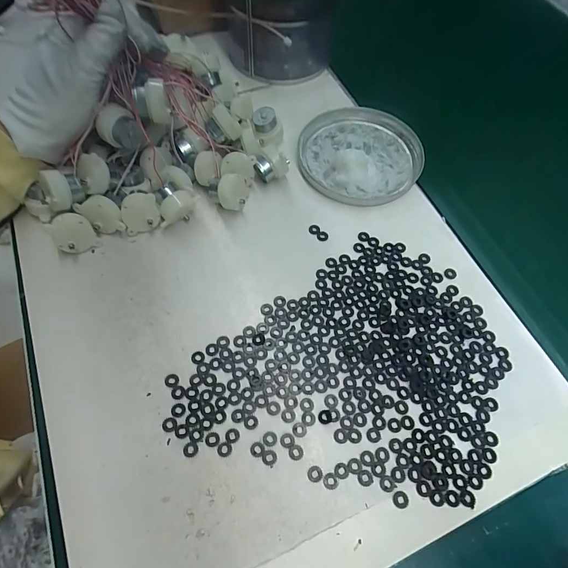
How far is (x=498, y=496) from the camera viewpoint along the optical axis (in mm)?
229

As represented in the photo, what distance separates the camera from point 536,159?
0.732m

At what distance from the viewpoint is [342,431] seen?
0.809 ft

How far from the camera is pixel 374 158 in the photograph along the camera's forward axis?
378mm

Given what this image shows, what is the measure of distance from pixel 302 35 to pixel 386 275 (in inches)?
10.91

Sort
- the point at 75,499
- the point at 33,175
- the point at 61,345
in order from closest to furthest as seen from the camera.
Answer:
the point at 75,499 < the point at 61,345 < the point at 33,175

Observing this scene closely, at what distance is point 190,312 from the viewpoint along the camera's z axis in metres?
0.288

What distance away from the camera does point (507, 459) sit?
0.241 meters

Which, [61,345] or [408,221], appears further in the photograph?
[408,221]

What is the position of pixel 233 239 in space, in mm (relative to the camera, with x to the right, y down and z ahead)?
(-49, -41, 331)

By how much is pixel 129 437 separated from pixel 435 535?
22.0 centimetres

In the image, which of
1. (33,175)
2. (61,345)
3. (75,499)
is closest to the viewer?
(75,499)

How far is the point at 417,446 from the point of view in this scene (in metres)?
0.244

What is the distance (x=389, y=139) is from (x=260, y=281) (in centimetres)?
22.8

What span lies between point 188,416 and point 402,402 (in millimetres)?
163

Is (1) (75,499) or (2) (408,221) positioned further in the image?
(2) (408,221)

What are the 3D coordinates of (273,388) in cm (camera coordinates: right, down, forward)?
(-0.8, 8.2, 25.9)

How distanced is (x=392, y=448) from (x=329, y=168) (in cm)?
27.7

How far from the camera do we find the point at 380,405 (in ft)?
0.843

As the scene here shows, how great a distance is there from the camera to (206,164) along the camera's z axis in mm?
332

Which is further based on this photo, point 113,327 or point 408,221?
point 408,221

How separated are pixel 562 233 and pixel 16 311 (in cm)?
102.2

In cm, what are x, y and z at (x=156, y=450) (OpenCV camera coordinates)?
(-9.1, 11.9, 23.2)
